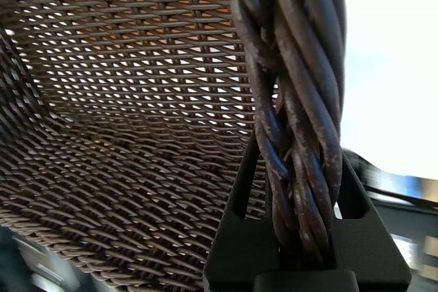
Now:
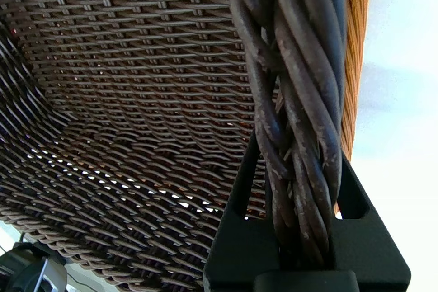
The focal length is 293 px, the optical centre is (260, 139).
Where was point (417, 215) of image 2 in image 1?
[389, 95]
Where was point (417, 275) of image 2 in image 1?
[400, 164]
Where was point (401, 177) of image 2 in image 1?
[370, 58]
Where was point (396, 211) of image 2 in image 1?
[371, 96]
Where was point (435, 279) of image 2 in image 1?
[416, 165]
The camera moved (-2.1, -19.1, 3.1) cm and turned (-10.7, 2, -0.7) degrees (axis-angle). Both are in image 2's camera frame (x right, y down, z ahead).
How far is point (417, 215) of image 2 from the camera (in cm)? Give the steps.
Match in image 1: (389, 95)
Lens distortion: small
With the camera's turn undone = (389, 95) rotated by (10.7, -2, 0.7) degrees = (383, 39)
Parallax in y = 39 - 215 = -176 px
Pixels from centre = 39 - 139 = -100 px
Depth = (focal length · move down - pixels from centre · move ahead) / parallax = (293 · (-19.1) - (-100) · 3.1) / (-176) = (-5596.3 - (-310)) / (-176) = -5286.3 / (-176) = 30.0 cm
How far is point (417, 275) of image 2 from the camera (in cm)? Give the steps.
Match in image 1: (400, 164)
Lens distortion: small
With the camera's turn undone = (400, 164) rotated by (10.7, -2, 0.7) degrees = (388, 111)
Parallax in y = 111 - 275 = -164 px
Pixels from centre = 111 - 139 = -28 px
Depth = (focal length · move down - pixels from centre · move ahead) / parallax = (293 · (-19.1) - (-28) · 3.1) / (-164) = (-5596.3 - (-86.8)) / (-164) = -5509.5 / (-164) = 33.6 cm
